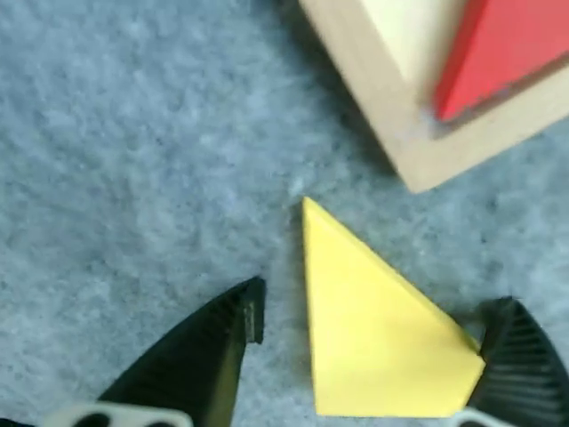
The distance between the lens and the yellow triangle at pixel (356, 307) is 11.0 centimetres.
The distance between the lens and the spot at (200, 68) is 8.7 centimetres.
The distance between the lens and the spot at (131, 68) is 8.8 centimetres.
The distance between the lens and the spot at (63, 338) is 13.1 centimetres.
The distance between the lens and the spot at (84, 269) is 11.7 centimetres.
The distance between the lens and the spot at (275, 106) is 8.9 centimetres.
